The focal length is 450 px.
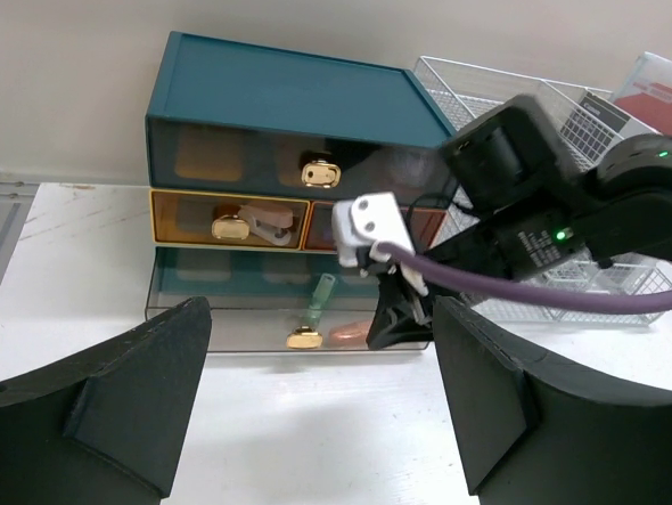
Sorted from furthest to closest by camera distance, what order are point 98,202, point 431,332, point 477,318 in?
point 98,202 → point 431,332 → point 477,318

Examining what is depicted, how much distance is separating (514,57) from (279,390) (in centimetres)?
62.1

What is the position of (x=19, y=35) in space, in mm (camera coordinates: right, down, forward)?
(-402, -275, 564)

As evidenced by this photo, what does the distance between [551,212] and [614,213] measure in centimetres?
3.6

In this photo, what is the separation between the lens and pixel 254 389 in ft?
1.53

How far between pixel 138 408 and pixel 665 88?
839 millimetres

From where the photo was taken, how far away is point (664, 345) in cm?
66.8

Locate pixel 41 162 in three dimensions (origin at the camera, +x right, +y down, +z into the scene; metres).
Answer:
(-0.452, -0.138, 0.679)

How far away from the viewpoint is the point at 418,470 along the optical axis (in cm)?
43.9

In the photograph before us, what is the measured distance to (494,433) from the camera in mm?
91

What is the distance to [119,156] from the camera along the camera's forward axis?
696mm

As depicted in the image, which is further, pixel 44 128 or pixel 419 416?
pixel 44 128

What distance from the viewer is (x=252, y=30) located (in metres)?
0.61

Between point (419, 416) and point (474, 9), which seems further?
point (474, 9)

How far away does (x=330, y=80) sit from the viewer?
0.54 m

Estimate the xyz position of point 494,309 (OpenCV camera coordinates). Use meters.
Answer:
(0.231, 0.083, 0.646)

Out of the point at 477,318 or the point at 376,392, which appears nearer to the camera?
the point at 477,318

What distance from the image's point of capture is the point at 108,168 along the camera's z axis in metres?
0.70

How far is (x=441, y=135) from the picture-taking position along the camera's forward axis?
0.49 m

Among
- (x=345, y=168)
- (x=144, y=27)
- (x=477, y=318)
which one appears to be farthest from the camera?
(x=144, y=27)

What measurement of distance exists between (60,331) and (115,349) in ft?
1.49

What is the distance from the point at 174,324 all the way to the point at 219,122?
1.043ft

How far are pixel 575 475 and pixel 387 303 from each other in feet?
0.88
